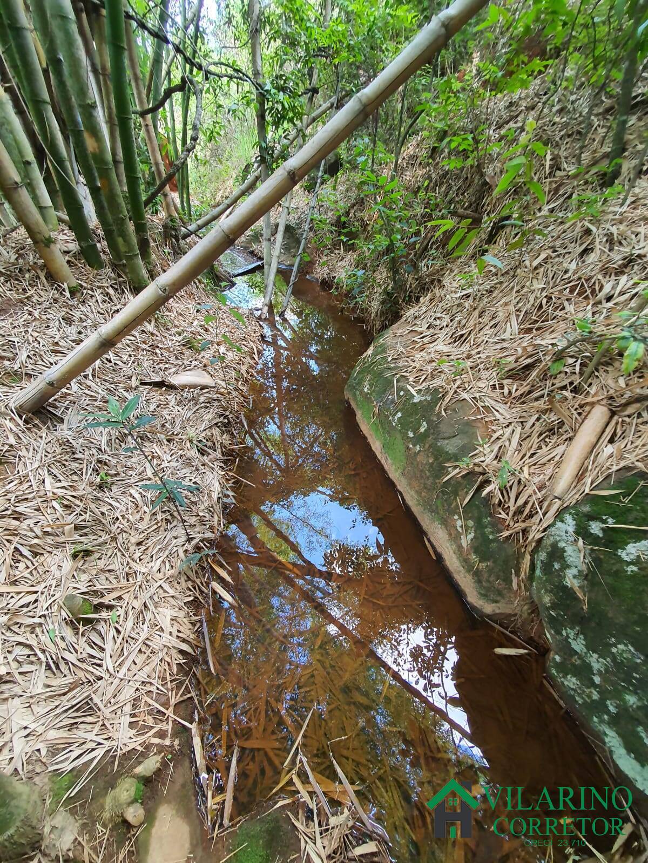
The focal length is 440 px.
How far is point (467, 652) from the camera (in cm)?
123.3
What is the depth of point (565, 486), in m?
1.154
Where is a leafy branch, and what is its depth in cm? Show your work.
Pixel: (129, 430)
Endpoints: (108, 397), (189, 540)
Size in the image = √((189 - 108)² + (540 - 397)²) = 164 px
Real size ≈ 48.7 cm
Depth = focal length × real size / size in the image = 440 × 48.7 / 164 = 130.7 cm
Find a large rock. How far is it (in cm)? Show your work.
Pixel: (423, 475)
Endpoints: (366, 354), (512, 615)
Size in the image = √((512 - 366)² + (615 - 354)²) = 299 px
Real size ≈ 98.5 cm
Depth = focal length × real size / size in the image = 440 × 98.5 / 299 = 144.9 cm
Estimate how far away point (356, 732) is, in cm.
109.1
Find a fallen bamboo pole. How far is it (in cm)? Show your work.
Pixel: (251, 177)
Endpoints: (182, 237), (335, 97)
Size in the image = √((335 - 182)² + (237 - 97)²) = 207 px
Real size ≈ 115.8 cm
Depth = focal length × real size / size in the image = 440 × 115.8 / 207 = 246.1 cm
